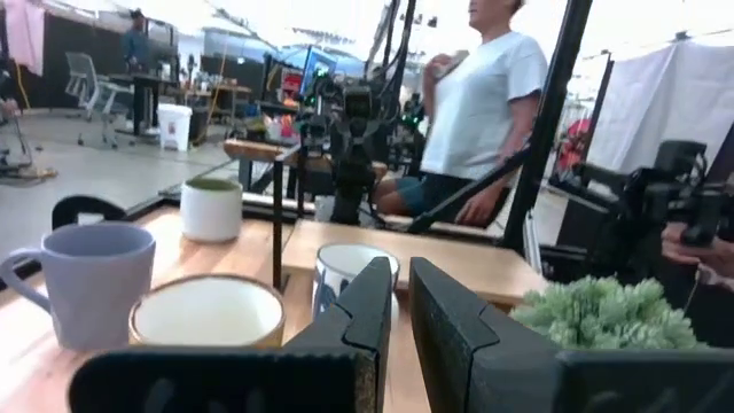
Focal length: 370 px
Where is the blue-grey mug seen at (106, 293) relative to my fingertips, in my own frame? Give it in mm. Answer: left: 246; down: 127; forward: 186
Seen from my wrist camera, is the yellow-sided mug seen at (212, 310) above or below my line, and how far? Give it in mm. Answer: down: 101
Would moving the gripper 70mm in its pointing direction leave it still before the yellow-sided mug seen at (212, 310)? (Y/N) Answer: Y
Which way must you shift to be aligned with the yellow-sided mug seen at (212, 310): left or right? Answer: left
